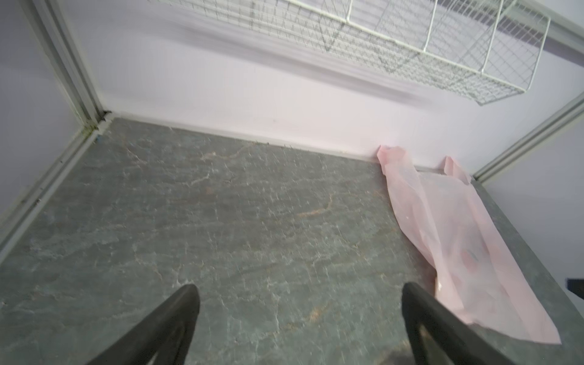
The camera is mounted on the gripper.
<question>I'd like to know the distance between the pale pink plastic bag at (458, 239) and the spot at pixel (384, 119). Use millimeters. Number only.</question>
<answer>344</answer>
<question>Under 800 mm from the camera, the pale pink plastic bag at (458, 239)? Write 1 for yes and 0 for no.</question>
<answer>1</answer>
<question>Which one is closer to the lens, the spot at pixel (446, 113) or the spot at pixel (234, 337), in this image?</question>
<answer>spot at pixel (234, 337)</answer>
